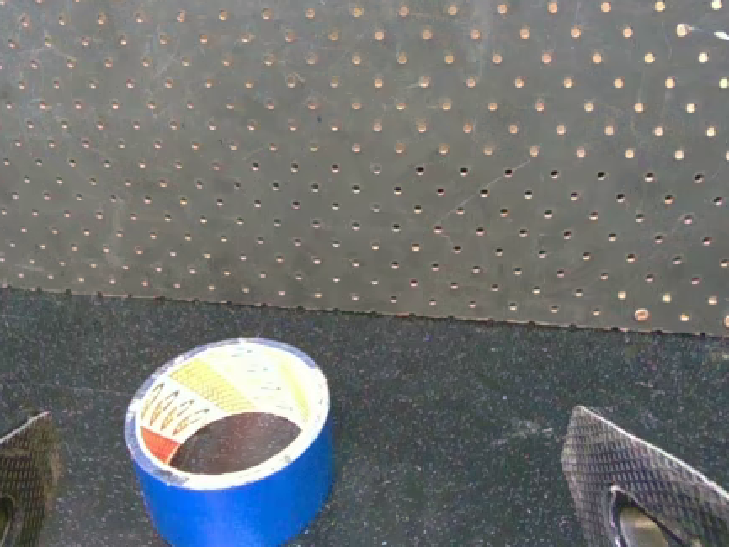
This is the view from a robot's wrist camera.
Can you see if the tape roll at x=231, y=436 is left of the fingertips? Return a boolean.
true
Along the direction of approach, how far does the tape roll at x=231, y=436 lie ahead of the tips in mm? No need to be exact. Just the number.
138
